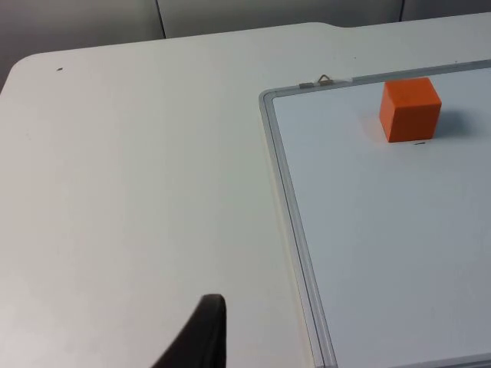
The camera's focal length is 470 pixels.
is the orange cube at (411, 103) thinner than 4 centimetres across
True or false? False
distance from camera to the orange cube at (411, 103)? 497 millimetres
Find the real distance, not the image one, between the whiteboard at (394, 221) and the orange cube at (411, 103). 129 millimetres
